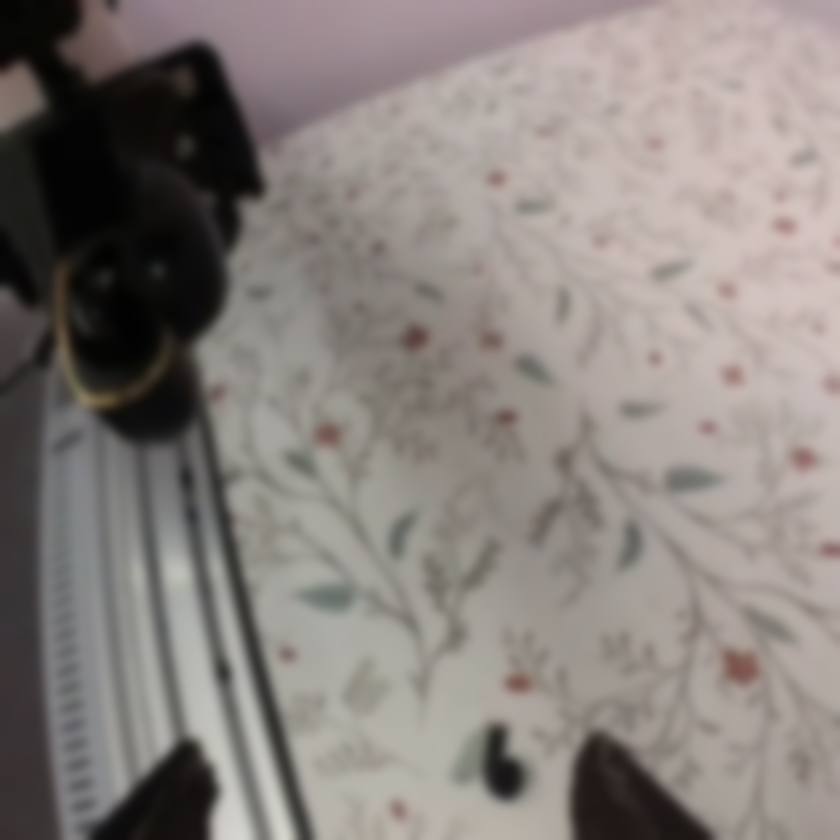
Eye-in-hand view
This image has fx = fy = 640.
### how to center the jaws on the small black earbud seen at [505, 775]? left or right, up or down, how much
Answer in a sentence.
It needs 4.5 centimeters right and 11.5 centimeters down.

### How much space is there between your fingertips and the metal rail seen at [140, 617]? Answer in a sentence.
Distance is 25.6 centimeters.

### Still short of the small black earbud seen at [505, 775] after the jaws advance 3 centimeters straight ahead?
yes

